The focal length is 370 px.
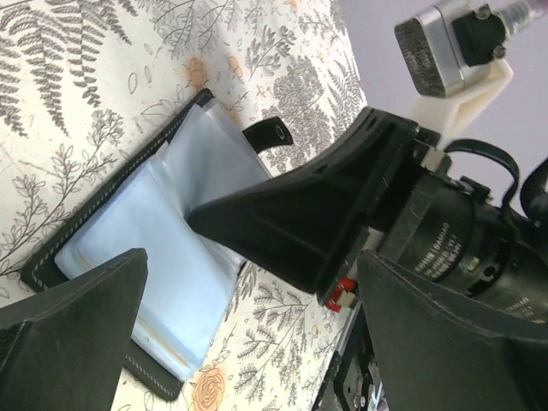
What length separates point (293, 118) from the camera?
34.0 centimetres

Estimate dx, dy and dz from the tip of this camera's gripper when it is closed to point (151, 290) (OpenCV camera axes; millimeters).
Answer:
(-50, 21, 25)

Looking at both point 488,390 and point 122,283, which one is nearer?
point 488,390

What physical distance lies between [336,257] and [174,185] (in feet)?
0.308

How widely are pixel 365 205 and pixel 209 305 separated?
100mm

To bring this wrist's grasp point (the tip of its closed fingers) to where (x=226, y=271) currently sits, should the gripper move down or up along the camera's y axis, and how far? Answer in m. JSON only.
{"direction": "down", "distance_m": 0.020}

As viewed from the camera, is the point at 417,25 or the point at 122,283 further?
the point at 417,25

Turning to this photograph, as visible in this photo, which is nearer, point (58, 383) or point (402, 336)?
point (58, 383)

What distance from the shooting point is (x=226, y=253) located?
228 millimetres

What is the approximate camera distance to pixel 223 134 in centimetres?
23.3

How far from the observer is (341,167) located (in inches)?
7.08

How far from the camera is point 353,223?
0.183 m

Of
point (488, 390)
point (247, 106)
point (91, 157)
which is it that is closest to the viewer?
point (488, 390)

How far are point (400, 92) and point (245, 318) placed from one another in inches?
17.48

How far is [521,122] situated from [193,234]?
522 mm

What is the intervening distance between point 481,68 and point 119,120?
0.572ft

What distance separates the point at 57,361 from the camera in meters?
0.081

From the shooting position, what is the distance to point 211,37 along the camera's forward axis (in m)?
0.253

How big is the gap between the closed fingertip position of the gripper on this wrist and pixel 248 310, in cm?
11.8

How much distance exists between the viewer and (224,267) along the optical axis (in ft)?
0.725

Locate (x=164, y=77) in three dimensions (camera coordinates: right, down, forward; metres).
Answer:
(-0.064, -0.075, 0.213)

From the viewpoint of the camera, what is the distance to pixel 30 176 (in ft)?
0.472

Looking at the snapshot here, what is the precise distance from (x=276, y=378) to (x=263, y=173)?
153mm

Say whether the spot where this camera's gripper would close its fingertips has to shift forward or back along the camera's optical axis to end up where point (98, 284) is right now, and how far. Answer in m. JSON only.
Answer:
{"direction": "back", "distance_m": 0.047}

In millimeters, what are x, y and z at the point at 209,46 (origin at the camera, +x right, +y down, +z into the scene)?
(-44, -108, 250)

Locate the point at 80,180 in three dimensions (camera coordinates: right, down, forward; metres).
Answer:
(-0.088, -0.011, 0.162)

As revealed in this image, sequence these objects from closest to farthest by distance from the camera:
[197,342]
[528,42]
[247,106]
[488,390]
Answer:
[488,390] → [197,342] → [247,106] → [528,42]
